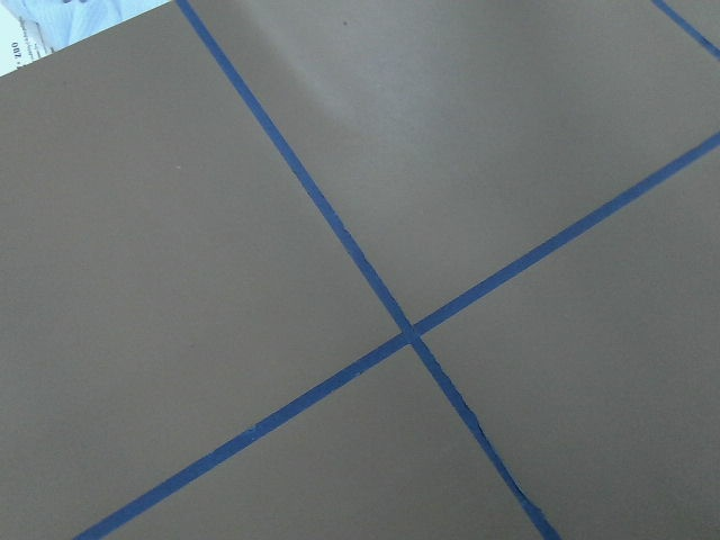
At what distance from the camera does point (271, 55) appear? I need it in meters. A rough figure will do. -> 0.48 m.
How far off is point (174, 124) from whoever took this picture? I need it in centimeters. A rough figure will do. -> 46 cm.
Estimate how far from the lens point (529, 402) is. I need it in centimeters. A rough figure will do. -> 38 cm.
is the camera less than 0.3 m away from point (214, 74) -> No.
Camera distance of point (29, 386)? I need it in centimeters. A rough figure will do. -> 38 cm.
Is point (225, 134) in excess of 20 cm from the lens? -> Yes.
